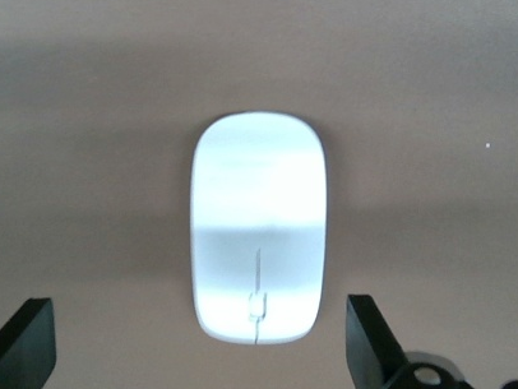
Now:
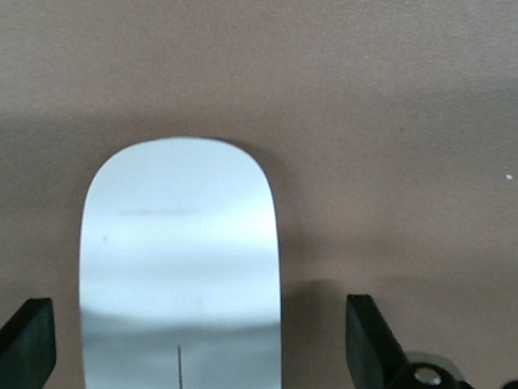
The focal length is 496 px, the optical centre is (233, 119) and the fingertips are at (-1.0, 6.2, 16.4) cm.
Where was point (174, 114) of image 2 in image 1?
[256, 90]
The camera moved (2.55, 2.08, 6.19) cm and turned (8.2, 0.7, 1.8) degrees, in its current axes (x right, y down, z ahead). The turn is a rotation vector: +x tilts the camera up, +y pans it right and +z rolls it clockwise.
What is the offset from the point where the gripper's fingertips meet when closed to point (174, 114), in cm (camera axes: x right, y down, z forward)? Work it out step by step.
Same point in image 1: (256, 90)
Lens distortion: small
Without the rotation = (256, 90) rotated by (-8.2, -0.7, -1.8) degrees = (250, 160)
Disparity in x = 250 - 174 = 76 px
Pixels from centre = 250 - 233 = 17 px
Depth = (focal length * move right - pixels from centre * move ahead) / disparity = (496 * 2.55 - 17 * 6.19) / 76 = (1264.8 - 105.23) / 76 = 1159.57 / 76 = 15.3 cm
Right of the camera = (x - centre x) * depth / focal length = (174 - 233) * 15.3 / 496 = -1.8 cm
Down from the camera = (y - centre y) * depth / focal length = (114 - 119) * 15.3 / 496 = -0.2 cm
Offset = (right, down, depth) - fingertips = (-1.8, -0.2, 15.3) - (-1.0, 6.2, 16.4) = (-0.8, -6.4, -1.1) cm
Between the fingers? no
